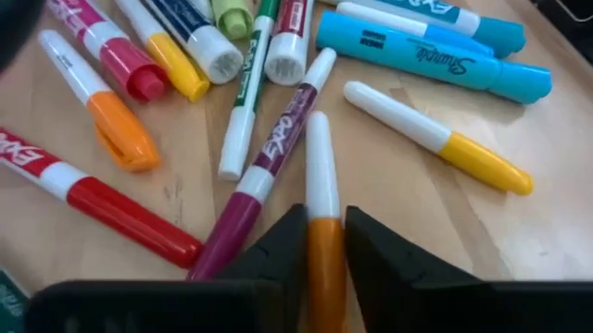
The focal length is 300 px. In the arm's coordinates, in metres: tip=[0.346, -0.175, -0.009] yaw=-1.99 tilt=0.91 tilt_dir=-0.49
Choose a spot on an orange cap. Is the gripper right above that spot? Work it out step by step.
Orange cap: pixel (326, 264)
Where the gripper would land: (326, 221)
Gap right in the image ~ -0.002 m
Gap up in the image ~ -0.017 m
Image right, in the arm's axes = (cos(yaw), sin(yaw)) = (cos(-1.99), sin(-1.99)) = (-0.407, -0.913)
Image up, in the arm's axes = (-sin(yaw), cos(yaw)) = (0.913, -0.407)
Move = gap right * image right + gap up * image up = -0.002 * (-0.407, -0.913) + (-0.017) * (0.913, -0.407) = (-0.015, 0.009) m
New position = tip + move = (0.346, -0.175) + (-0.015, 0.009) = (0.331, -0.166) m
Length of the move = sqrt((-0.015)**2 + 0.009**2) = 0.017 m
Lined up (within 0.02 m)? 0.017 < 0.02, so yes
